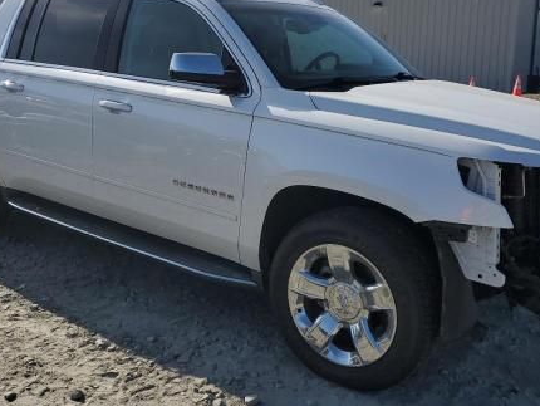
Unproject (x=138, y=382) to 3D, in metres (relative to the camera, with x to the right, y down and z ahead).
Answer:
(-0.64, 0.87, 3.27)

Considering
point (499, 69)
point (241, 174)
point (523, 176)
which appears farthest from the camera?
point (499, 69)

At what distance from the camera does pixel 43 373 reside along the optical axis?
3.30m

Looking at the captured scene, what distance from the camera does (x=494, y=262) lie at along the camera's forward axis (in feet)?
9.21

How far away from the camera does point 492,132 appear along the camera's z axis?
2.79 metres

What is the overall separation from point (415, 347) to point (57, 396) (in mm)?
1651

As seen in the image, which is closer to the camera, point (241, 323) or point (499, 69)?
point (241, 323)

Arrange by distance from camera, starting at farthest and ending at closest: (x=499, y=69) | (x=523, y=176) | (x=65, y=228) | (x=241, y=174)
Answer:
(x=499, y=69) → (x=65, y=228) → (x=241, y=174) → (x=523, y=176)

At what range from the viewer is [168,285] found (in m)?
4.48

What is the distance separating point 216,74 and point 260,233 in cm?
84

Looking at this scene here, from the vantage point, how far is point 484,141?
9.02 ft

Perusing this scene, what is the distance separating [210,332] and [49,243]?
6.69 feet

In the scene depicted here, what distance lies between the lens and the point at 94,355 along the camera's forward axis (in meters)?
3.53

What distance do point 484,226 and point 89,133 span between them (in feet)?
8.06

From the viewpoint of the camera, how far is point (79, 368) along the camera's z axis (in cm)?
338

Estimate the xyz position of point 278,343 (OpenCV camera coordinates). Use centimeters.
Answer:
(5, 78, 373)

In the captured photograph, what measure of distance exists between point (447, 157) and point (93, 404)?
1923mm

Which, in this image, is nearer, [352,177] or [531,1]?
[352,177]

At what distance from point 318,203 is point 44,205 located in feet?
7.43

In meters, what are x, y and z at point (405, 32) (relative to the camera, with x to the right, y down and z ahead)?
(5.18, -6.55, 25.11)

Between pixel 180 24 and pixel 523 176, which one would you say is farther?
pixel 180 24

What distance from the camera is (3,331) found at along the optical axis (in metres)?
3.76

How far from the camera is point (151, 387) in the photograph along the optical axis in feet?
10.6
